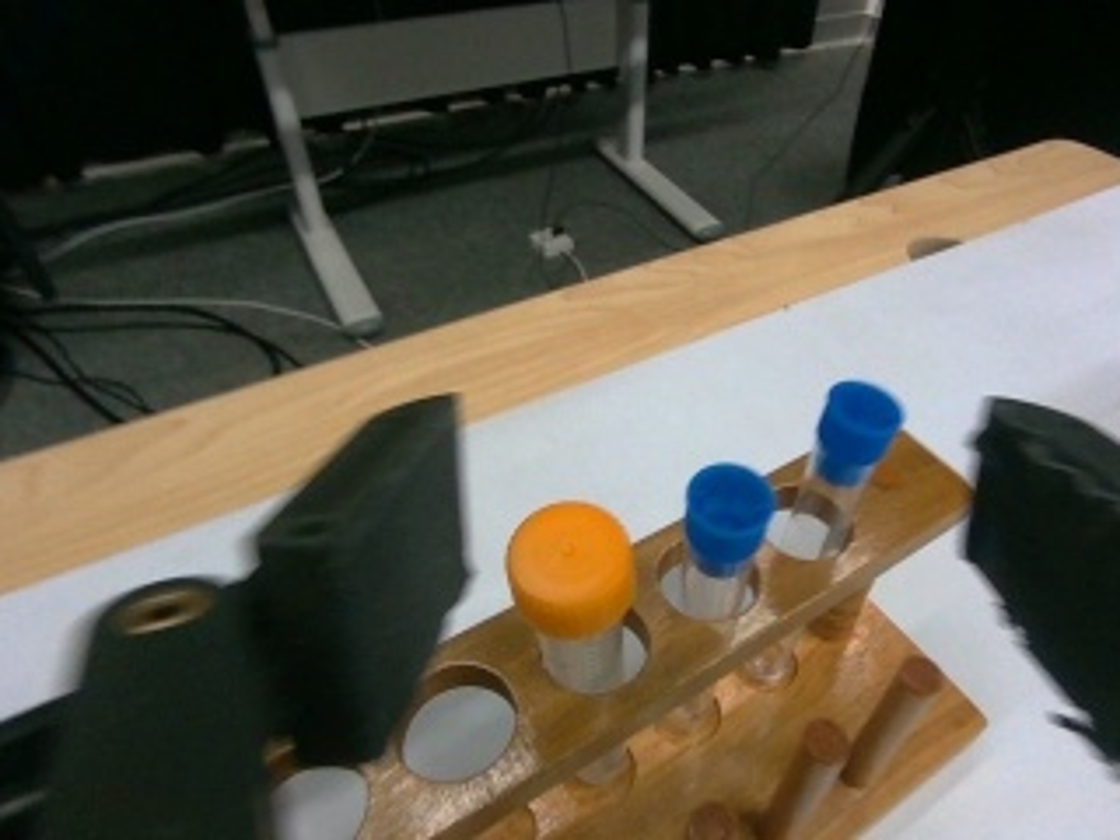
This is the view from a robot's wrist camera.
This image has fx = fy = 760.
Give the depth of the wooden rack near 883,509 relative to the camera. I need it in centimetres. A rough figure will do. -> approx. 19 centimetres
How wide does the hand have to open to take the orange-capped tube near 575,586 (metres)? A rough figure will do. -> approx. 0.02 metres
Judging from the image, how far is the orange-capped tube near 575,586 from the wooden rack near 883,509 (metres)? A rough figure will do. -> approx. 0.10 metres
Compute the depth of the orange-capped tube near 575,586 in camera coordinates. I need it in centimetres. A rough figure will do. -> approx. 12 centimetres
